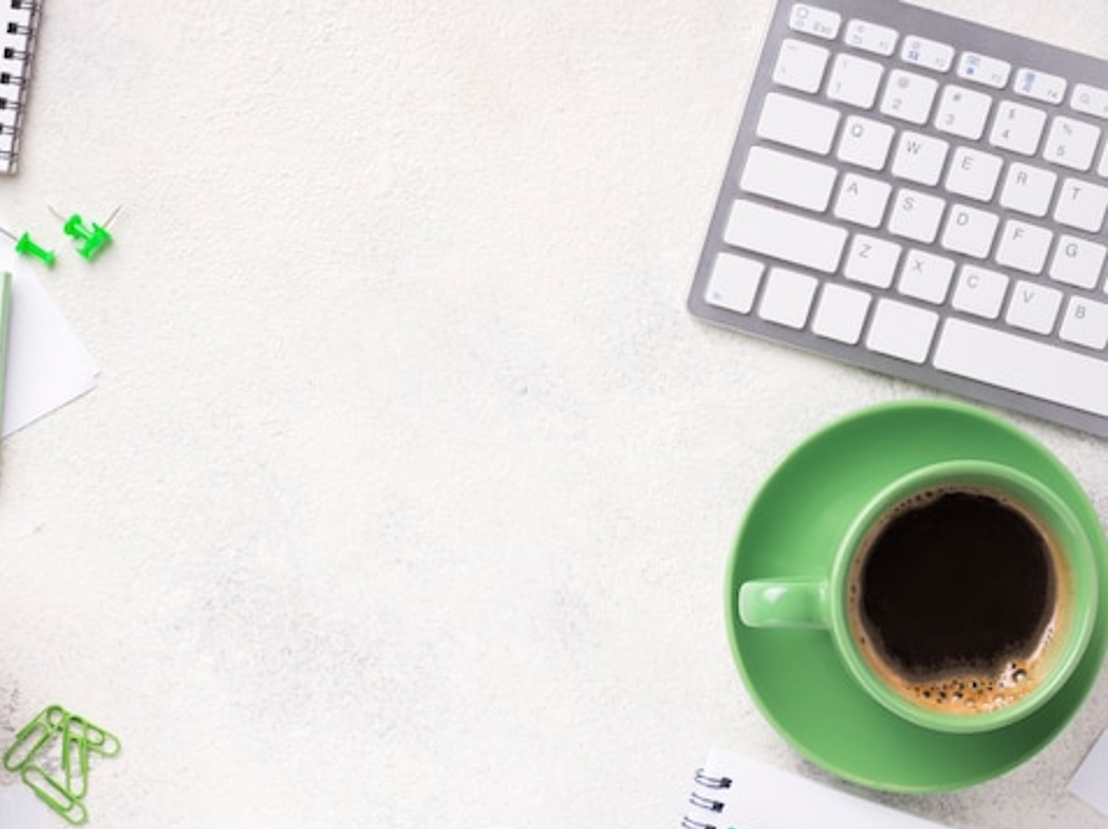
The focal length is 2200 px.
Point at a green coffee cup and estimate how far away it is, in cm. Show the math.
Position in the image: (951, 595)
Opposite edges: (737, 609), (1095, 586)
Size in pixels = √((1095 - 737)² + (609 - 586)²) = 359 px
Actual size ≈ 11.1 cm
Distance from the camera = focal length × actual size / size in pixels = 2200 × 11.1 / 359 = 68.0 cm
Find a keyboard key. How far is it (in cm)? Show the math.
Position in the image: (786, 235)
Opposite edges: (728, 221), (839, 251)
Size in pixels = √((839 - 728)² + (251 - 221)²) = 115 px
Actual size ≈ 3.7 cm
Distance from the camera = focal length × actual size / size in pixels = 2200 × 3.7 / 115 = 70.8 cm
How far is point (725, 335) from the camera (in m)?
0.720
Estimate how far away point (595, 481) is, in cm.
72.0
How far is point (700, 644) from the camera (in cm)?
71.9
